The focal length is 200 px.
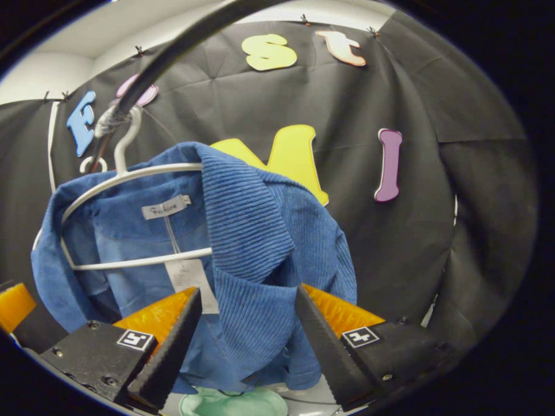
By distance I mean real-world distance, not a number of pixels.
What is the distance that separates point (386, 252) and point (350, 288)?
2.042 feet

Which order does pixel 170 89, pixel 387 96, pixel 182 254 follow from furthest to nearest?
pixel 387 96 → pixel 170 89 → pixel 182 254

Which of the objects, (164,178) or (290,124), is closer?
(164,178)

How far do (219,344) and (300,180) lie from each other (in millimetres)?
507

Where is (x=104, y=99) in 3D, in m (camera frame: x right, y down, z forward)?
(-0.682, -0.537, 0.440)

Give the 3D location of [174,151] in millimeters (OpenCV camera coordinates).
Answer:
(-91, -59, 152)

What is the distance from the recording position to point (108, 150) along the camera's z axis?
0.491 meters

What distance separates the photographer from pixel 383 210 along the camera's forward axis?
25.66 inches

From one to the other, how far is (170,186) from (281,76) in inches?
24.59

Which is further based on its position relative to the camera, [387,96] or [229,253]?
[387,96]

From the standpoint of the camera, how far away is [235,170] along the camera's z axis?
0.469 feet

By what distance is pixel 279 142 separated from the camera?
1.815 ft

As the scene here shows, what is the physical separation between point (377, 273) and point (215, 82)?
1.022m

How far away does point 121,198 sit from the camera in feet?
0.486

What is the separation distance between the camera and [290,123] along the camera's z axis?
553 millimetres

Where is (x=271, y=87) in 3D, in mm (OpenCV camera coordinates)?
(1, -450, 531)

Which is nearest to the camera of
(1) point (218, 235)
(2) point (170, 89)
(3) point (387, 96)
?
(1) point (218, 235)

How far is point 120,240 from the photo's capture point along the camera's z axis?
0.513 ft

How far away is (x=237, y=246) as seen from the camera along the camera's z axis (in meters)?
0.139

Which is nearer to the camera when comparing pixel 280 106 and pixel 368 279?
pixel 280 106

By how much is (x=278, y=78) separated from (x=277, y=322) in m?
0.720

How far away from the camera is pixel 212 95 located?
51.4 centimetres

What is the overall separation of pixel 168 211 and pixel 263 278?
11.0 cm
